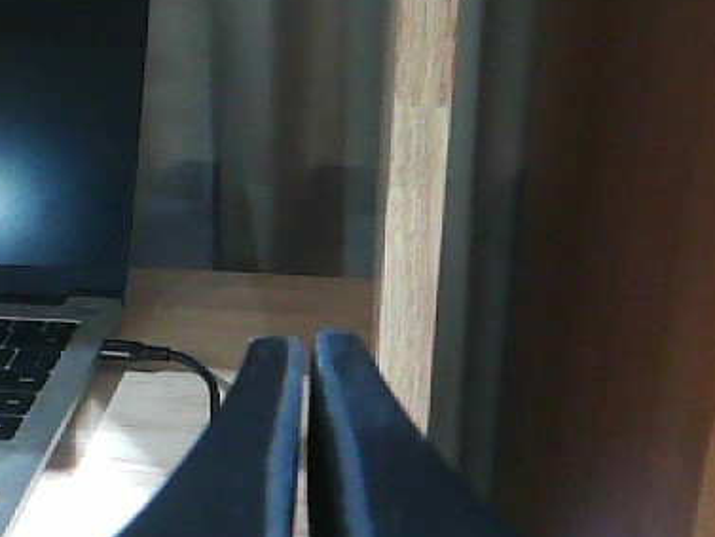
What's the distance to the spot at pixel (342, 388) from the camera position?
around 102 millimeters
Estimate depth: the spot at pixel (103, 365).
around 508 millimeters
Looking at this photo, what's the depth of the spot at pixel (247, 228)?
around 725 millimeters
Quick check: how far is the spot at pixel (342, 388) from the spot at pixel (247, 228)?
around 631 millimeters
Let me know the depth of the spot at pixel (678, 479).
around 503 millimeters
